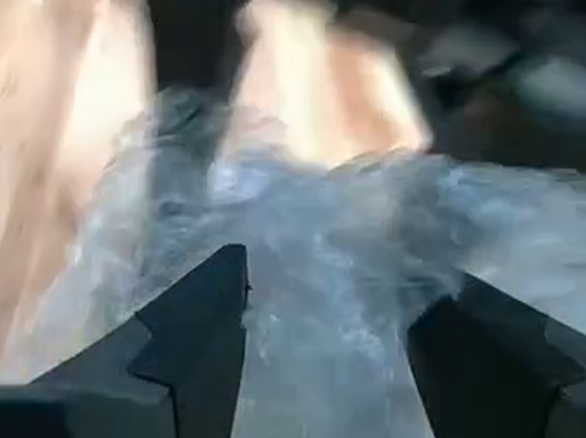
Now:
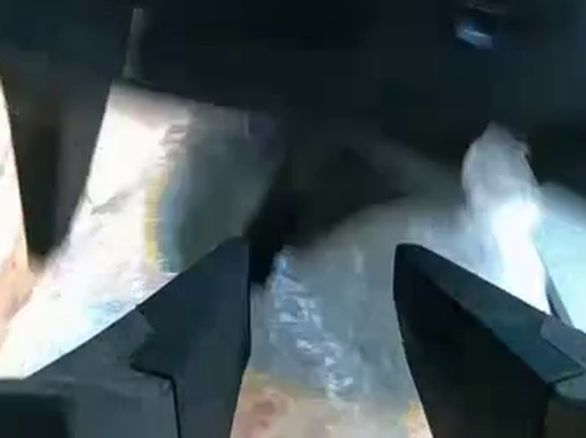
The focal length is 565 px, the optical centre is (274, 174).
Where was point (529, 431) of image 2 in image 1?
on the gripper
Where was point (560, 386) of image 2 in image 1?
on the gripper
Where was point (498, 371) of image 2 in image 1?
on the gripper
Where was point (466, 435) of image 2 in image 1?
on the gripper
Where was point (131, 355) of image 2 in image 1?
on the gripper
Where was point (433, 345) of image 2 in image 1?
on the gripper
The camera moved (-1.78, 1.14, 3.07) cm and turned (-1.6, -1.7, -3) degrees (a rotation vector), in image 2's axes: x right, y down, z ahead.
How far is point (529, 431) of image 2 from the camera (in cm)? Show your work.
Same point in image 1: it moves with the camera, so can't triangulate
Depth ≈ 6.2 cm
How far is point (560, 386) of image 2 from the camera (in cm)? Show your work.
Same point in image 1: it moves with the camera, so can't triangulate
Depth ≈ 5.8 cm
